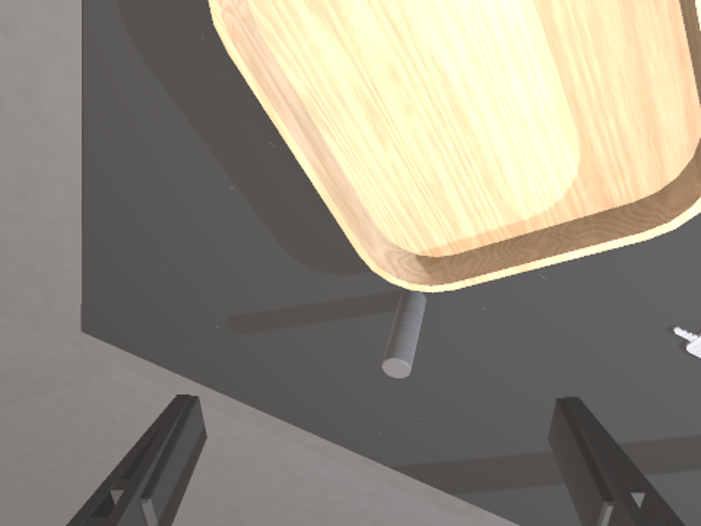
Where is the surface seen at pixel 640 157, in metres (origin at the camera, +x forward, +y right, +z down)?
(0.302, 0.180, -0.066)

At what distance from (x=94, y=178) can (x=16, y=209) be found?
4.212 ft

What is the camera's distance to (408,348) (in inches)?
14.61

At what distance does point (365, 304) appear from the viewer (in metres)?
0.447

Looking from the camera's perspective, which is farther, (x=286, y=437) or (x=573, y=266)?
(x=286, y=437)

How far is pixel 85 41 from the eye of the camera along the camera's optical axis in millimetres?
361

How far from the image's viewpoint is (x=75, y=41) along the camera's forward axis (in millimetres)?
1105

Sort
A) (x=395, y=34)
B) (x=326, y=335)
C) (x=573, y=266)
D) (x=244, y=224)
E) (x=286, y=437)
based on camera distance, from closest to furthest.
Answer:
1. (x=395, y=34)
2. (x=573, y=266)
3. (x=244, y=224)
4. (x=326, y=335)
5. (x=286, y=437)

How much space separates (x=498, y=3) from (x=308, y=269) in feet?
0.826

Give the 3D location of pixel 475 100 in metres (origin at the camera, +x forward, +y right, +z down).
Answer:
(0.309, 0.078, -0.102)

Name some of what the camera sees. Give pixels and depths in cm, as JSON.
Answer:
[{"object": "tray", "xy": [491, 123], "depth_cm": 31.5}, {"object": "cylinder", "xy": [403, 335], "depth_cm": 37.9}]

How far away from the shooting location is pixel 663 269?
34.8 cm

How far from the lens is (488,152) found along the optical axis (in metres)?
0.327

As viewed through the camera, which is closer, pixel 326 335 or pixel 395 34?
pixel 395 34

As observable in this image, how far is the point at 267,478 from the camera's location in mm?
2128

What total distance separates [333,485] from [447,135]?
1.965 metres

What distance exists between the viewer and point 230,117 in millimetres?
367

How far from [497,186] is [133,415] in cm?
210.7
